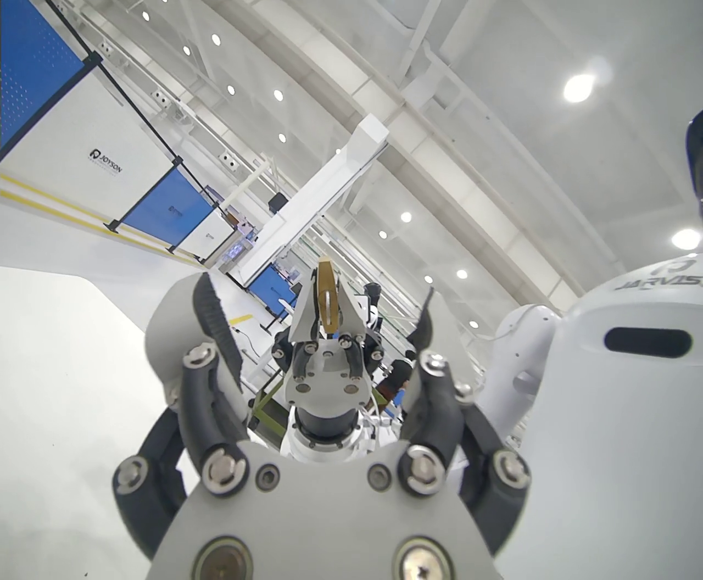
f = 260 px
- Estimate the distance from the camera to the spot at (595,261).
- 5.14 m.
- From the camera, how far is the white table seen at (49,394)?
- 0.29 m.
- Between the lock seen at (327,292) and the spot at (264,34), which is further from where the shot was taken?
- The spot at (264,34).
- Tell me whether the spot at (346,318) is closer to the camera than the spot at (477,304).
- Yes.
- From where the camera stands, is the spot at (251,392) or the spot at (563,272) closer?
- The spot at (251,392).
- Checking: how far is the spot at (289,18) from my camera right now?
- 5.53 m.
